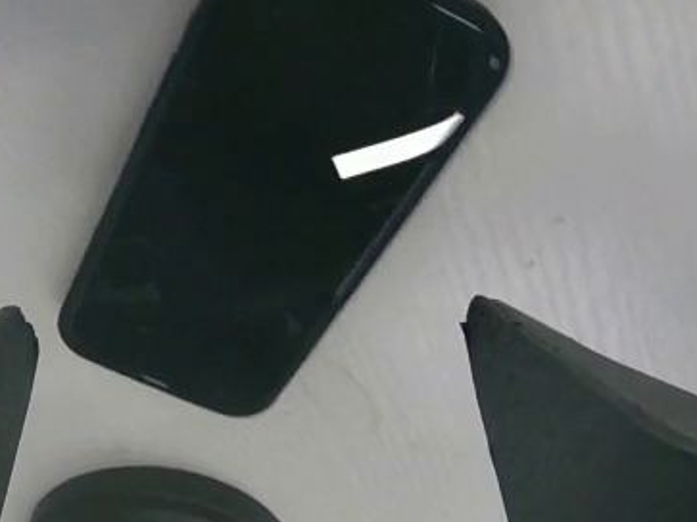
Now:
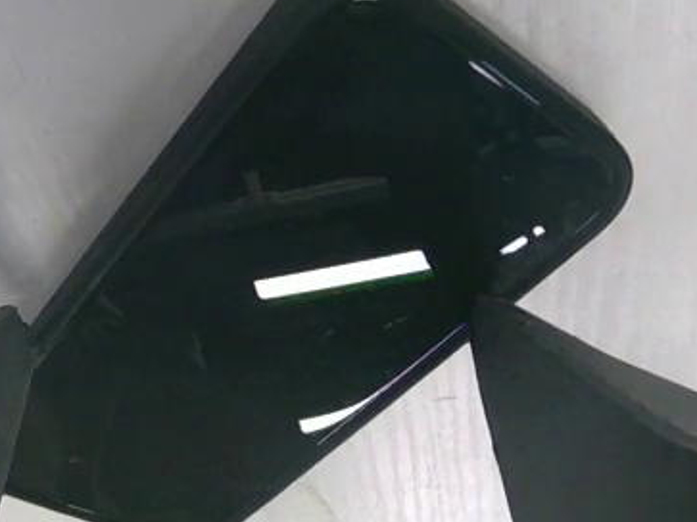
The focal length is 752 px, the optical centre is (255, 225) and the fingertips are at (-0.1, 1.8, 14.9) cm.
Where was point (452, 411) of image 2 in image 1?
[449, 287]
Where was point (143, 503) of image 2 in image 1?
[207, 379]
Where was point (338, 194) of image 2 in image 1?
[297, 93]
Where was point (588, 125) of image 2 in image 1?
[470, 8]
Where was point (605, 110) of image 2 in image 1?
out of view
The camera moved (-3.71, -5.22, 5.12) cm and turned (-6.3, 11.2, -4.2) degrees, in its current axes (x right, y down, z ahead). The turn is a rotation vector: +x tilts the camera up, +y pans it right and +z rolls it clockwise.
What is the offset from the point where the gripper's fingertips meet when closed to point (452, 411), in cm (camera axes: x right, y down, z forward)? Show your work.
Same point in image 1: (449, 287)
Lens distortion: small
Corrected for the turn = (449, 287) rotated by (6.3, -11.2, 4.2) degrees = (296, 212)
Shift in y = 212 - 411 = -199 px
Pixels from centre = 212 - 225 = -13 px
Depth = (focal length × move down - pixels from centre × move ahead) / shift = (752 × (-5.22) - (-13) × 5.12) / (-199) = (-3925.44 - (-66.56)) / (-199) = -3858.88 / (-199) = 19.4 cm
Right of the camera = (x - centre x) × depth / focal length = (452 - 255) × 19.4 / 752 = 5.1 cm
Down from the camera = (y - centre y) × depth / focal length = (411 - 225) × 19.4 / 752 = 4.8 cm
From the fingertips = (right, down, depth) - fingertips = (5.1, 4.8, 19.4) - (-0.1, 1.8, 14.9) = (5.2, 3.0, 4.5) cm
Would closing now pinch that exact spot? no
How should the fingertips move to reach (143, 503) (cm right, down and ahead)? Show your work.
Same point in image 1: (207, 379)
Lens distortion: small
Corrected for the turn = (207, 379) rotated by (6.3, -11.2, 4.2) degrees = (49, 288)
Shift in y = 288 - 503 = -215 px
Pixels from centre = 288 - 225 = 63 px
Depth = (focal length × move down - pixels from centre × move ahead) / shift = (752 × (-5.22) - 63 × 5.12) / (-215) = (-3925.44 - 322.56) / (-215) = -4248 / (-215) = 19.8 cm
Right of the camera = (x - centre x) × depth / focal length = (143 - 255) × 19.8 / 752 = -2.9 cm
Down from the camera = (y - centre y) × depth / focal length = (503 - 225) × 19.8 / 752 = 7.3 cm
From the fingertips = (right, down, depth) - fingertips = (-2.9, 7.3, 19.8) - (-0.1, 1.8, 14.9) = (-2.8, 5.5, 4.9) cm
Would closing now pinch that exact spot? no
